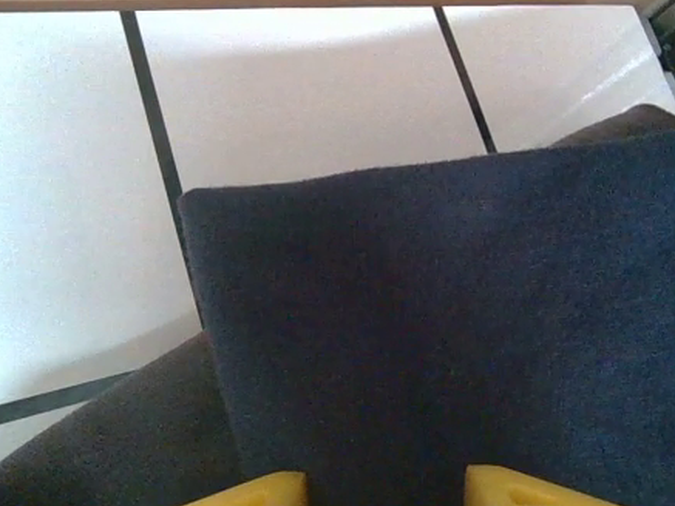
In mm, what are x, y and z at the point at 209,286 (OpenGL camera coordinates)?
(-22, -6, -109)

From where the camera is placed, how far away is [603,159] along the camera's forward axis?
12.3cm

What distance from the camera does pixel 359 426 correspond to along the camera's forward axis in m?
0.098

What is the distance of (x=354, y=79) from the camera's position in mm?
185

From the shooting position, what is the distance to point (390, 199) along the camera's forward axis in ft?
0.389

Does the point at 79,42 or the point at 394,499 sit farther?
the point at 79,42

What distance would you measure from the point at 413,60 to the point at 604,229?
100 millimetres

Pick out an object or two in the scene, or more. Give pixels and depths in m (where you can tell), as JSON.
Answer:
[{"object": "dark grey t-shirt", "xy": [82, 503]}, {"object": "folded dark navy t-shirt", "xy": [529, 301], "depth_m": 0.112}]

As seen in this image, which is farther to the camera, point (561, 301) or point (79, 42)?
point (79, 42)

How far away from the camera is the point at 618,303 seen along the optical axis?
0.113 meters

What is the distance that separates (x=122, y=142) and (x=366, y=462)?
0.339ft

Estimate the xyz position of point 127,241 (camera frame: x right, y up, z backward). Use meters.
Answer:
(-0.050, 0.003, -0.148)

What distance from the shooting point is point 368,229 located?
0.115m

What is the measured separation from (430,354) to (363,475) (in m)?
0.024

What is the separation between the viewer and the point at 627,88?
0.228 m

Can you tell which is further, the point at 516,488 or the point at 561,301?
the point at 561,301

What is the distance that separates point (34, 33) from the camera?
0.518 feet
